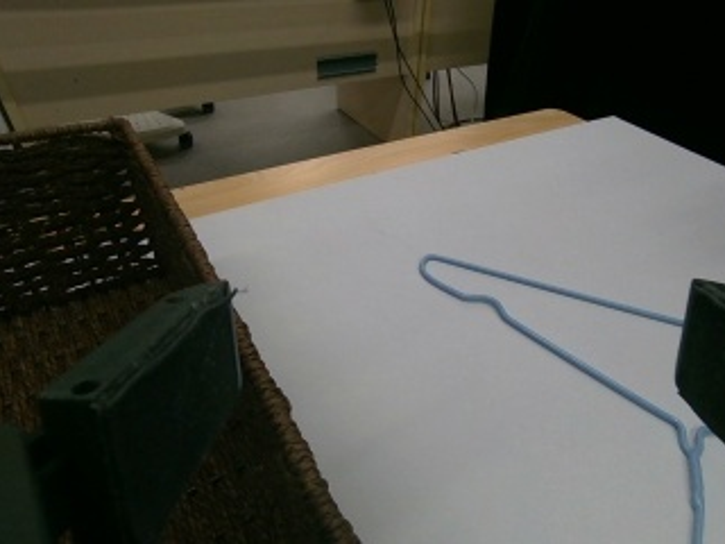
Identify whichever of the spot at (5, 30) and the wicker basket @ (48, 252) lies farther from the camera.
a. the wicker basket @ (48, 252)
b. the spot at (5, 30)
b.
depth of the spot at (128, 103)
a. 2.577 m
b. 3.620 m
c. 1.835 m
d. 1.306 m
d.
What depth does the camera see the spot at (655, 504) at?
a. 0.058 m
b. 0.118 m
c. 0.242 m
c.
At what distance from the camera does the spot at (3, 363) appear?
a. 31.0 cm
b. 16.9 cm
a.
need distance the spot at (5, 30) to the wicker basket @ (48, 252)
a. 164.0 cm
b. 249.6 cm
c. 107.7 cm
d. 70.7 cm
c.
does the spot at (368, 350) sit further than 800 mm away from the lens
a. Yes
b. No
b.
